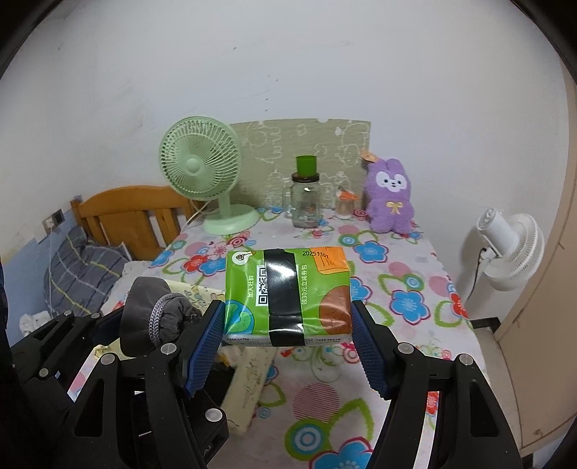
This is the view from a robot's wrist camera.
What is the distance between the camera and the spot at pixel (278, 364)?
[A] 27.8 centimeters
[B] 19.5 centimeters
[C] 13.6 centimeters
A

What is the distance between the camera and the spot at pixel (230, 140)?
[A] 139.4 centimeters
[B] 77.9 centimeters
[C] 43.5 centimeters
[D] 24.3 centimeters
C

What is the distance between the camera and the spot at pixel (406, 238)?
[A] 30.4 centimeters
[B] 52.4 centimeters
B

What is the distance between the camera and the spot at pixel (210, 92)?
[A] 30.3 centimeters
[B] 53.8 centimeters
B

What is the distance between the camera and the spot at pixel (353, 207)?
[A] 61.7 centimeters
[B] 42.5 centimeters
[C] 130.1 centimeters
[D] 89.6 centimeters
A

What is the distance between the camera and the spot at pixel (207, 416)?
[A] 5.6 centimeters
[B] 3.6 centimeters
A

